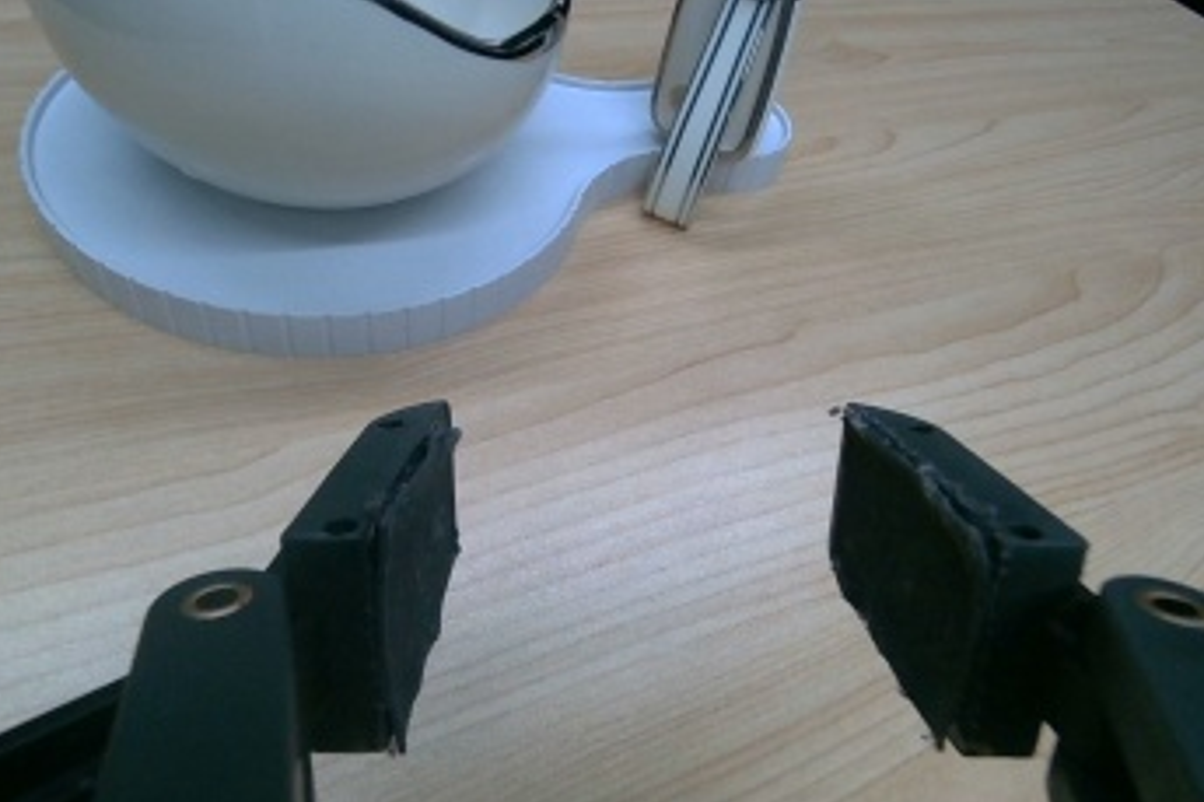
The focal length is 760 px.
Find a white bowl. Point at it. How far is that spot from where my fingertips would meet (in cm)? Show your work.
Where the fingertips would meet: at (639, 467), depth ≈ 11.4 cm
White bowl: at (313, 99), depth ≈ 16.6 cm
Ahead = object depth - fingertip depth = 16.6 - 11.4 = 5.2 cm
Right of the fingertips ≈ -6.7 cm
Down from the fingertips ≈ -7.7 cm
Straight-line distance = √(ahead² + right² + down²) = √(5.2² + (-6.7)² + (-7.7)²) = 11.5 cm
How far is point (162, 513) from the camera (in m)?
0.171
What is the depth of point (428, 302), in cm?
20.6
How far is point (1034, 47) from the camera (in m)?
0.423
